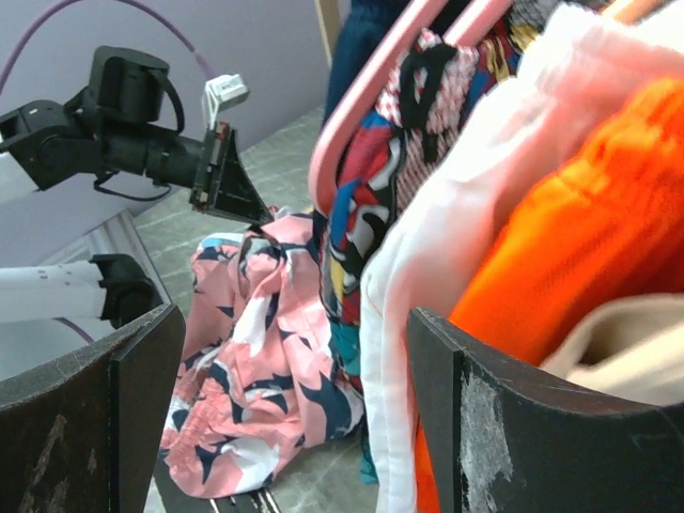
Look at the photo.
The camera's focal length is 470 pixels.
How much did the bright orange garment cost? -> The photo can't tell us what the orange garment cost.
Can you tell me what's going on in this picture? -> A robot arm's gripper is by a piece of pink patterned fabric, with several colorful garments bunched up close to the camera.
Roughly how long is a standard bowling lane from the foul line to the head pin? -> It is 60 feet, or about 18.3 meters, from the foul line to the head pin.
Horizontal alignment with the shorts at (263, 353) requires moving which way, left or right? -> left
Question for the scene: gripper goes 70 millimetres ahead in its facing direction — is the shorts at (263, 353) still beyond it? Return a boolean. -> true
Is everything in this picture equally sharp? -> No, some parts look a bit soft.
